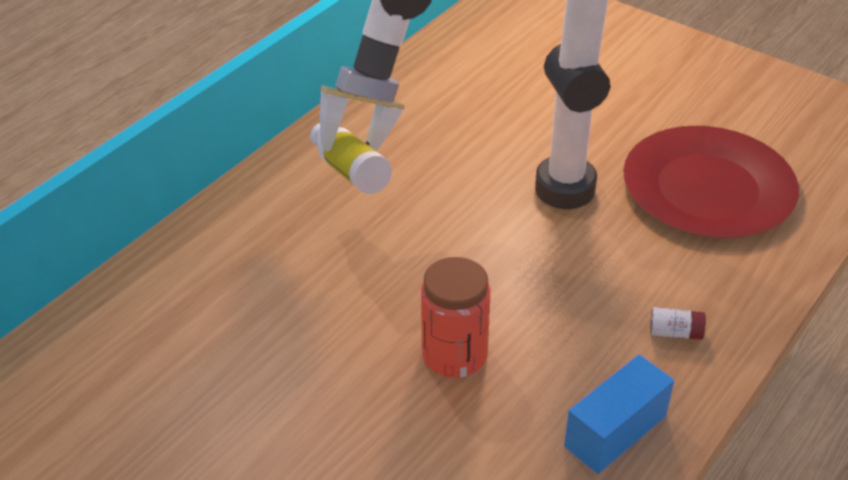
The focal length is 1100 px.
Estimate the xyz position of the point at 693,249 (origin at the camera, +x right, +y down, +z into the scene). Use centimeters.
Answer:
(34.7, 1.2, 142.2)

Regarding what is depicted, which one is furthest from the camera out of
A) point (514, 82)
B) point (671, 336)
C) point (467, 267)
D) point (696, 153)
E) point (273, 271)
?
point (514, 82)

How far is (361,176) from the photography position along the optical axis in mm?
1287

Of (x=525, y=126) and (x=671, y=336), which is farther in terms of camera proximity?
(x=525, y=126)

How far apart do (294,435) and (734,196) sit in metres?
0.682

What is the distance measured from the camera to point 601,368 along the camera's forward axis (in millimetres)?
1281

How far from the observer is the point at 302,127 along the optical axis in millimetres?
1616

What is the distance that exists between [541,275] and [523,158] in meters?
0.232

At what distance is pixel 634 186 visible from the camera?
1.490m

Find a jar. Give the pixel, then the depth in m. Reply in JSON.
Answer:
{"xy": [455, 316], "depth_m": 1.194}

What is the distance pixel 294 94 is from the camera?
1.596m

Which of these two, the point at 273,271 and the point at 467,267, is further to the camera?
the point at 273,271

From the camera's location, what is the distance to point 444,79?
169.9 centimetres

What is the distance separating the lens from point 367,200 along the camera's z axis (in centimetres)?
149.8

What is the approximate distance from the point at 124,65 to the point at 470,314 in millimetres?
2181

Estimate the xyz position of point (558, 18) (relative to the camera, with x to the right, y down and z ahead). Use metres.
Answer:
(0.222, -0.365, 1.821)

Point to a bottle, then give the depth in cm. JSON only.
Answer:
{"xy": [355, 161], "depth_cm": 128.9}

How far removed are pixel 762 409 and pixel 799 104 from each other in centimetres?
79.1

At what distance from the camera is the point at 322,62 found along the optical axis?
1619mm
